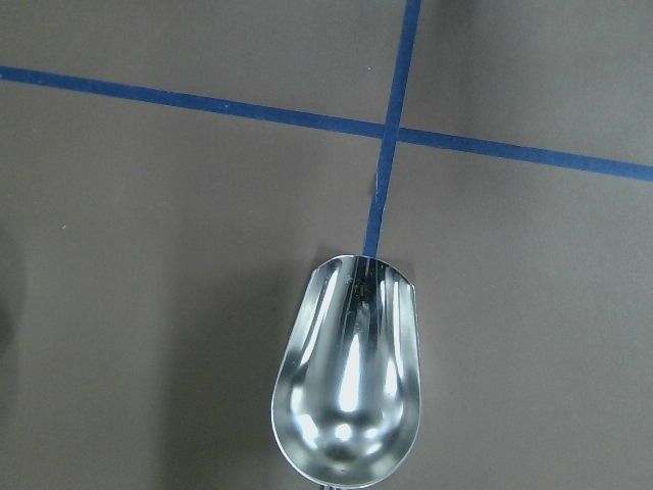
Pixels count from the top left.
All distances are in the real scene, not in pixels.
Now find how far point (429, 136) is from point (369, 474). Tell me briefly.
~23.0 centimetres
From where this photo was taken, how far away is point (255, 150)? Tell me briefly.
Looks like 33.5 centimetres.
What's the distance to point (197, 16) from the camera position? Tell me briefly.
Close to 33.1 centimetres.
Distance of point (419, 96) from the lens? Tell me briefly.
Roughly 32.7 centimetres from the viewpoint.
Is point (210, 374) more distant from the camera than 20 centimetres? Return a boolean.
True
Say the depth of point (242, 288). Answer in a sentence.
It's 34.0 centimetres away.
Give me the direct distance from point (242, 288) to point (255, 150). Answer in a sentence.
It's about 9.9 centimetres.
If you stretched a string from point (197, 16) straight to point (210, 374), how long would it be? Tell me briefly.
Best guess: 25.5 centimetres.
